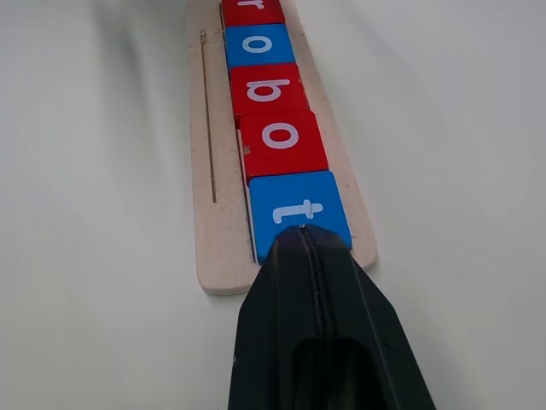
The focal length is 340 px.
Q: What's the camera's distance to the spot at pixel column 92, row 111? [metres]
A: 0.154 m
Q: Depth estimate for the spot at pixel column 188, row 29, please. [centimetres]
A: 17.9 cm
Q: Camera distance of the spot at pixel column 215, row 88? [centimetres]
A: 15.5 cm
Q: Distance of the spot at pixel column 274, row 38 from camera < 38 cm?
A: yes
